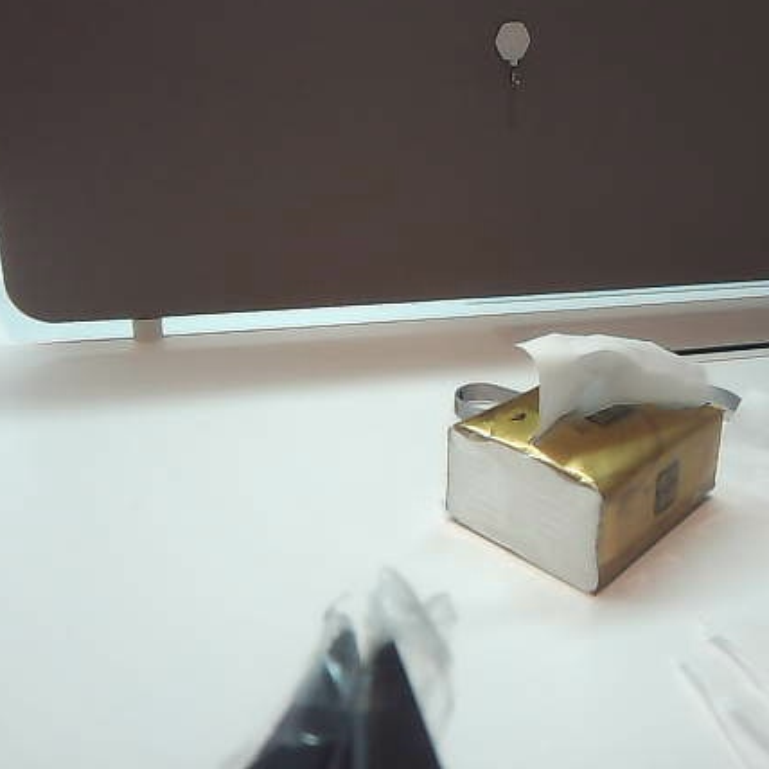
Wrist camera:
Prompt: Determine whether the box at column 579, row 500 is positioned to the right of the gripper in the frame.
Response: Yes

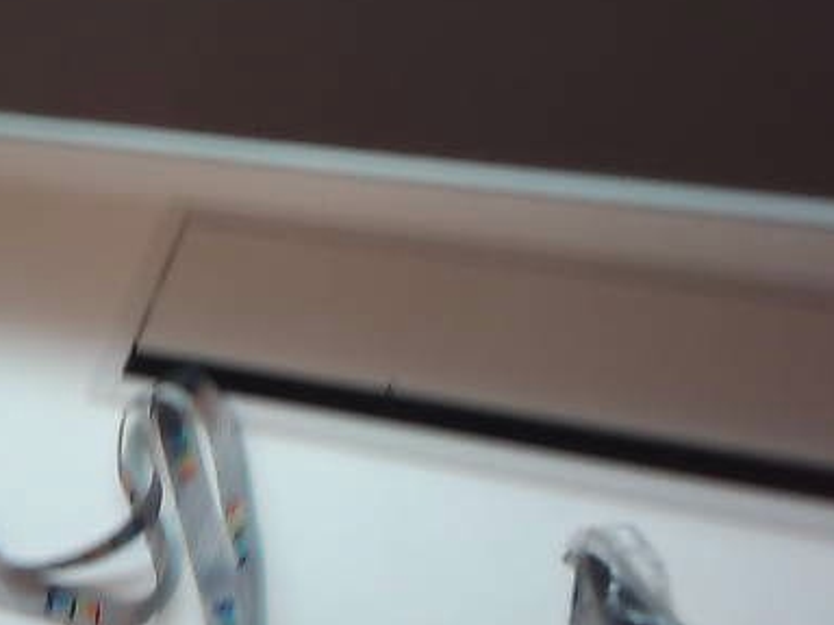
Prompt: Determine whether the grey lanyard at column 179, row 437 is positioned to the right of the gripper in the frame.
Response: No

